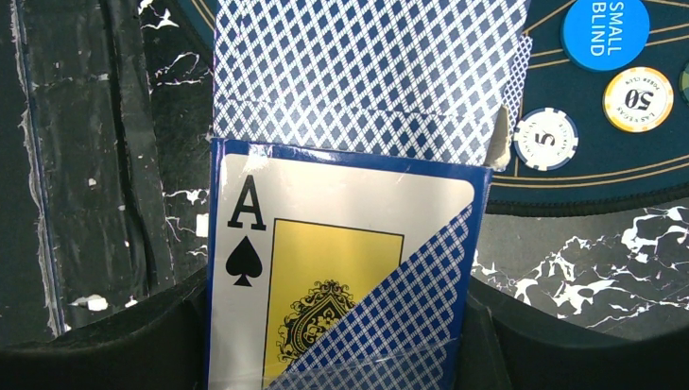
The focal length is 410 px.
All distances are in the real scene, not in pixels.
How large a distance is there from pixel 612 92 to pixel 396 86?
0.766ft

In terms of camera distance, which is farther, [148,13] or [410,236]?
[148,13]

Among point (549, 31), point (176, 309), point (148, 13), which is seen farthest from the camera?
point (148, 13)

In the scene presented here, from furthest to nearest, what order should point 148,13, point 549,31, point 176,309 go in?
1. point 148,13
2. point 549,31
3. point 176,309

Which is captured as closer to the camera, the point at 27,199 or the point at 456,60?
the point at 456,60

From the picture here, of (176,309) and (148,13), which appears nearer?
(176,309)

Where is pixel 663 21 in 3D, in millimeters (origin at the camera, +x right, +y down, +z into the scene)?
(196, -107, 257)

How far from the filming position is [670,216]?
0.26 m

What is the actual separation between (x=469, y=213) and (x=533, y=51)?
0.22m

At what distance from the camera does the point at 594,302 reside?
0.886ft

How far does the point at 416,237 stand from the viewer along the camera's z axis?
0.09 meters

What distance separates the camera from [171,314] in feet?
0.28

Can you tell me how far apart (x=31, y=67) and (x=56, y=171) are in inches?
3.10

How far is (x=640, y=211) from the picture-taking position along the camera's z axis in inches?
10.46

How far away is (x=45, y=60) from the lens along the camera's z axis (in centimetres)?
29.8

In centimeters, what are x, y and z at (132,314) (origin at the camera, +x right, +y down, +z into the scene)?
(-4.6, 2.6, 8.7)

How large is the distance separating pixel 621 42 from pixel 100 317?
0.40 meters

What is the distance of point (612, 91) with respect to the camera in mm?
259

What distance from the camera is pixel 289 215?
0.10m

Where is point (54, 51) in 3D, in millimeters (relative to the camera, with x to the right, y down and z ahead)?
(-215, -106, 298)

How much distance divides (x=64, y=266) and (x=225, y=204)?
0.28 m

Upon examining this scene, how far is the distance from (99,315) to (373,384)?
283 millimetres

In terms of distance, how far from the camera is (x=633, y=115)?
259mm
